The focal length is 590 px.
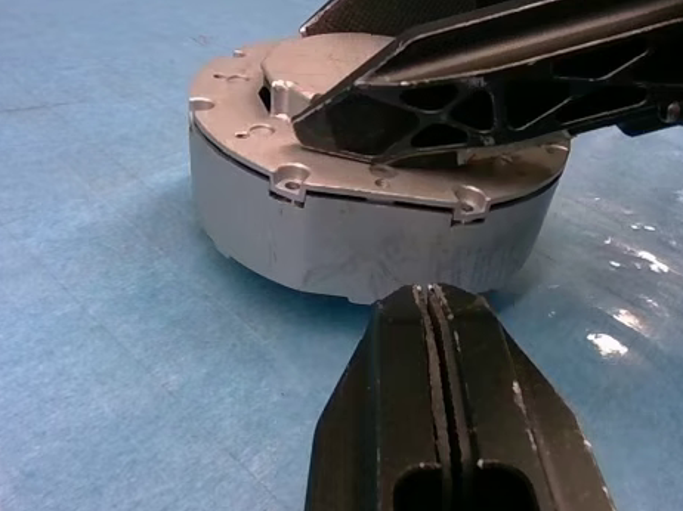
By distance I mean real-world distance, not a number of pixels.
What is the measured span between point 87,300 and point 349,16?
0.314 feet

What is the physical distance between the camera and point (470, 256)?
12.1 cm

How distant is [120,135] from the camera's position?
192 millimetres

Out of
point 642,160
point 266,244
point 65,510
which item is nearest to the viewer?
point 65,510

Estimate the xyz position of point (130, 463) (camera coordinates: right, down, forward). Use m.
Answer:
(-0.037, 0.037, 0.106)

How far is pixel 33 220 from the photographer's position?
0.500 ft

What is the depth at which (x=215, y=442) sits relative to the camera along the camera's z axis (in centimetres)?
11.1

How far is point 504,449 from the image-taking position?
0.199 ft

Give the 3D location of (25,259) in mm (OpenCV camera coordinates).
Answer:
(-74, 1, 141)

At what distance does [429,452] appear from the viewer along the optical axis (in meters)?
0.06

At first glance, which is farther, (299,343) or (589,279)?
(589,279)

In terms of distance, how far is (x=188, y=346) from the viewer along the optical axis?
0.13 metres

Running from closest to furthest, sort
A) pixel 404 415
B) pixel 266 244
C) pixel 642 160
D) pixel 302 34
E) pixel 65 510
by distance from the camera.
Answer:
1. pixel 404 415
2. pixel 65 510
3. pixel 266 244
4. pixel 302 34
5. pixel 642 160

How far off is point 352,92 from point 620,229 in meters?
0.12

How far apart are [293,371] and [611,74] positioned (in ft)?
0.29

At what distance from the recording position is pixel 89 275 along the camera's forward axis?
141 millimetres

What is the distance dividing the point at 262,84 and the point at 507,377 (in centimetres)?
9.7

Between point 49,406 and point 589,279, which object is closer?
point 49,406

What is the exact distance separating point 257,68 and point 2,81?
0.12 meters

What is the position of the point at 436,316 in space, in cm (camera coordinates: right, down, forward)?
(1.4, 0.9, 8.3)

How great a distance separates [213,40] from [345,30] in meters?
0.14

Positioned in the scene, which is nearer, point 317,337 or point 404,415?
point 404,415

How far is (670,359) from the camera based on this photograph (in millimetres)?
146
